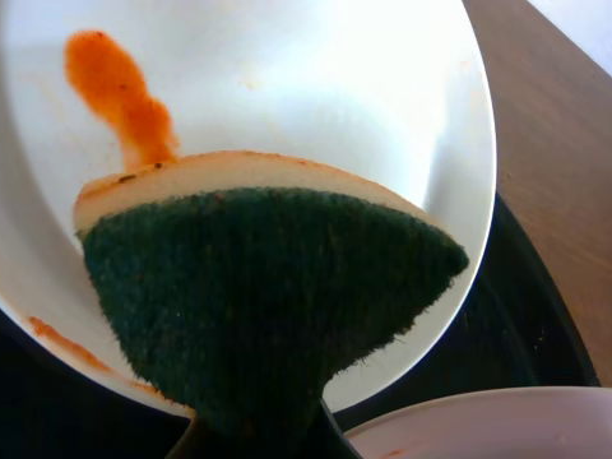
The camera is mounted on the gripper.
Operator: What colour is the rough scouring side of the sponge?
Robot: Dark green
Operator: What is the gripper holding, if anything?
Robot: It is holding a sponge.
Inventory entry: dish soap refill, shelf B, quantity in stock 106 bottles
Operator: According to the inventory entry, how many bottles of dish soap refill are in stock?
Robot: 106 bottles
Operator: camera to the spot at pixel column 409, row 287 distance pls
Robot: approximately 62 mm
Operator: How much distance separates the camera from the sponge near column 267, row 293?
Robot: approximately 55 mm
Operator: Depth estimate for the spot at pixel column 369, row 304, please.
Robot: approximately 60 mm
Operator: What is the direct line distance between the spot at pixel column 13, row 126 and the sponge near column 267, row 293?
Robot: approximately 86 mm
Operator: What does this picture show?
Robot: A gripper holds a pinched sponge with a dark green side over a white dish smeared with orange-red sauce, with part of another pale dish at the lower right.
